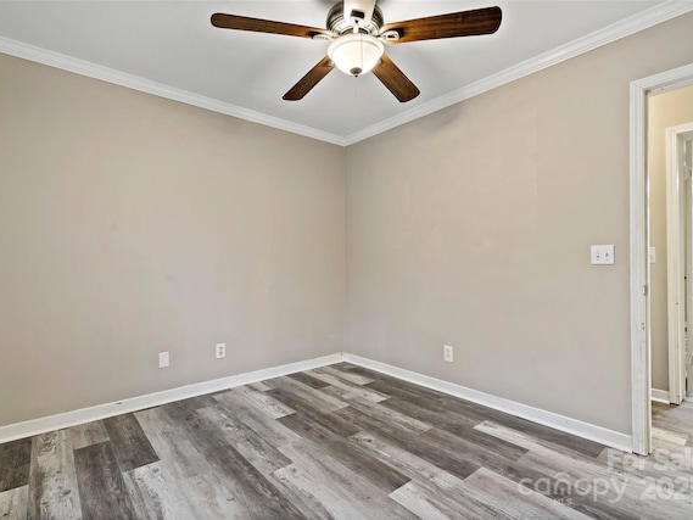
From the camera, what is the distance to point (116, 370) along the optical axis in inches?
103

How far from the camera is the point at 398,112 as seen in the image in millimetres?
3334

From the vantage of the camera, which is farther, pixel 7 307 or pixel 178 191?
pixel 178 191

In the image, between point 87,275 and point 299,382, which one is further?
point 299,382

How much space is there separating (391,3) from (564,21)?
1024 millimetres

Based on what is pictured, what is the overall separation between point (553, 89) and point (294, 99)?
1.73 metres

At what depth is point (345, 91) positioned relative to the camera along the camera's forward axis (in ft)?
9.51

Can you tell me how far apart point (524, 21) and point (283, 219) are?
2.42 meters

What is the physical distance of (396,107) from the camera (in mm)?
3225

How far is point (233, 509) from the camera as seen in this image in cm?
161

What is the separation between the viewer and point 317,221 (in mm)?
3841

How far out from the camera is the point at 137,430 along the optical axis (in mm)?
2348

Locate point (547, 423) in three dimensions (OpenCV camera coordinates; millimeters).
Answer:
(1337, 1085, 2414)

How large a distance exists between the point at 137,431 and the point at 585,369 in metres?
2.89

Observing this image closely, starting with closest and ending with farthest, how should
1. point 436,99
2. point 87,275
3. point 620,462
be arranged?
1. point 620,462
2. point 87,275
3. point 436,99

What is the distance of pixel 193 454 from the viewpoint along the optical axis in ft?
6.77

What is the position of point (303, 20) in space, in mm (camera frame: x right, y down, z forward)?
(-242, -1365, 2053)

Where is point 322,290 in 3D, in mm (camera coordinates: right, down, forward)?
(-261, 327, 3873)

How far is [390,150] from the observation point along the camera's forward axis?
3.56 meters

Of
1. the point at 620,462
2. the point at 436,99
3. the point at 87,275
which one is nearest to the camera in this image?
the point at 620,462

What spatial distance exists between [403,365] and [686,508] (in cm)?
206

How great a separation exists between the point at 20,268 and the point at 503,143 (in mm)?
3382
